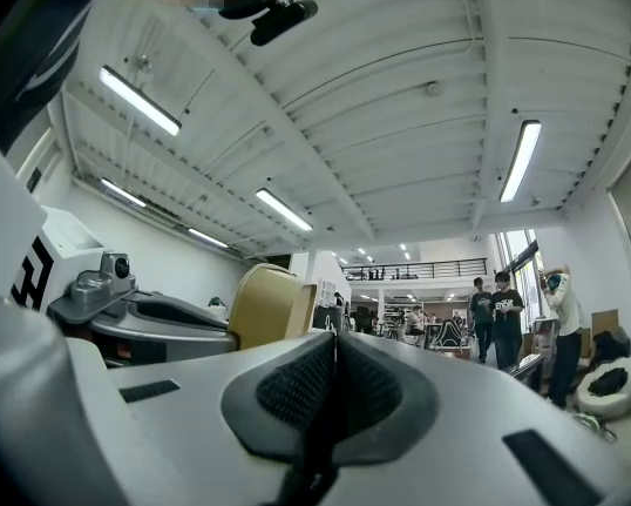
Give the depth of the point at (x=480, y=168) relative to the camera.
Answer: 1.60m
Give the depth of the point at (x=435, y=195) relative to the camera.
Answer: 2.32m
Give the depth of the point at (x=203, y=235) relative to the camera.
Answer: 4.84m
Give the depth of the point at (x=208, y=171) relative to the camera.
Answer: 2.71m
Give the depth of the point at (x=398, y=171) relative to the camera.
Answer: 2.08m
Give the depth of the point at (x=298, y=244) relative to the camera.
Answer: 4.64m
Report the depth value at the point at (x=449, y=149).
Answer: 1.54m
